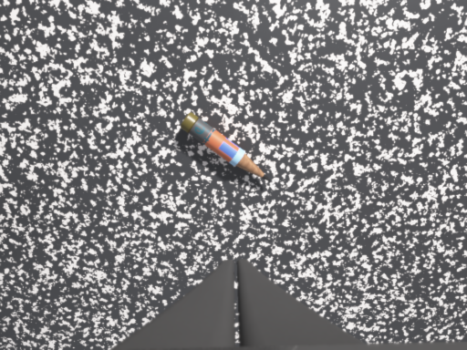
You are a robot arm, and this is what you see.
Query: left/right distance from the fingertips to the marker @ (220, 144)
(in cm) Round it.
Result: 1 centimeter left, approximately.
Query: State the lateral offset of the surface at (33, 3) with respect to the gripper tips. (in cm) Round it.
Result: For the surface at (33, 3): 15 centimeters left.
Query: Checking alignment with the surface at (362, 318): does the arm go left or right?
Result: Should be right.
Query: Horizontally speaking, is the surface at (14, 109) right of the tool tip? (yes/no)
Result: no
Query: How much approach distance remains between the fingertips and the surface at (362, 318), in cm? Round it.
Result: Something like 17 centimeters.
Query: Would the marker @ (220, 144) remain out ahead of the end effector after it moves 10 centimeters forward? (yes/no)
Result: yes
